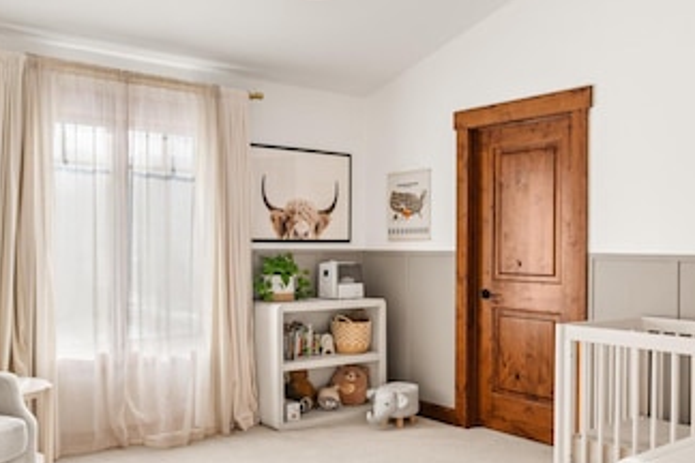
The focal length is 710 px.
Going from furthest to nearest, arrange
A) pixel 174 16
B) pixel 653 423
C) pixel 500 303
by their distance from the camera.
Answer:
pixel 500 303, pixel 174 16, pixel 653 423

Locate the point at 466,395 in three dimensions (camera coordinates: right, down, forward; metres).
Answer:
(0.72, 1.04, 4.62)

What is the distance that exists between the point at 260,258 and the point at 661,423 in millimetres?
2431

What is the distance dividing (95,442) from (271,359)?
1191mm

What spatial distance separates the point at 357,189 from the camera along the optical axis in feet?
17.3

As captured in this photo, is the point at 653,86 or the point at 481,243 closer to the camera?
the point at 653,86

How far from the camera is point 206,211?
4198 mm

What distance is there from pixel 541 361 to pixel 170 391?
7.12 feet

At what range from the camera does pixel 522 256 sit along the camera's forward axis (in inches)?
176

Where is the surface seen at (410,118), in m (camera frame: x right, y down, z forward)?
(0.40, -0.76, 4.99)

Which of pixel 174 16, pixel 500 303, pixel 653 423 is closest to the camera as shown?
pixel 653 423

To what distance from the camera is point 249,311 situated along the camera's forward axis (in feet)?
14.4

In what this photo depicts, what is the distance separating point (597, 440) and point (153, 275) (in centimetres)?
239

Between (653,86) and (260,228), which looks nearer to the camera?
(653,86)

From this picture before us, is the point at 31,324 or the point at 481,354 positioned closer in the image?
the point at 31,324

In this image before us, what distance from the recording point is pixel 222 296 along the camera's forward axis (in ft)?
13.8

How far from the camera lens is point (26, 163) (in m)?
3.44

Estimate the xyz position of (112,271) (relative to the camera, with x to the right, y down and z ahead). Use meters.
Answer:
(-1.32, 0.22, 3.80)

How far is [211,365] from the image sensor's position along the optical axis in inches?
165

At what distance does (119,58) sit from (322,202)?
173 cm

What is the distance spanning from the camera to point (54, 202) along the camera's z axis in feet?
11.8

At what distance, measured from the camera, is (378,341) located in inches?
196

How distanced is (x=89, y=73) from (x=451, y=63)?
229 cm
